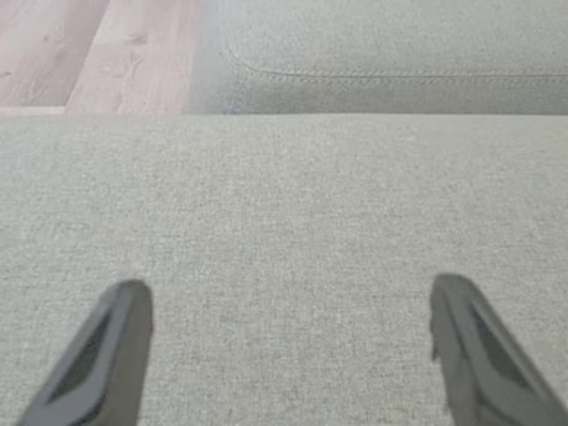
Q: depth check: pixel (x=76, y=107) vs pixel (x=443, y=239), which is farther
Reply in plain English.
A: It would be pixel (x=76, y=107).
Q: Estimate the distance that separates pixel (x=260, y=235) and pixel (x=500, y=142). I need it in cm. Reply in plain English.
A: I'd say 18.2 centimeters.
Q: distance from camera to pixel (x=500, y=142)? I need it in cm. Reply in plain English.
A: Its depth is about 44.1 centimeters.
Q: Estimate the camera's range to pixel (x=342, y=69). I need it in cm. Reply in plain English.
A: It's roughly 63.1 centimeters from the lens.
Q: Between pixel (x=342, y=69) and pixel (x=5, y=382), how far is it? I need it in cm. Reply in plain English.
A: It's about 43.8 centimeters.
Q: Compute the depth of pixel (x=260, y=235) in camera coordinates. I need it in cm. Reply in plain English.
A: Estimated at 34.4 centimeters.
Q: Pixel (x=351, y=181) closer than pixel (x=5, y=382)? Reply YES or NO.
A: NO
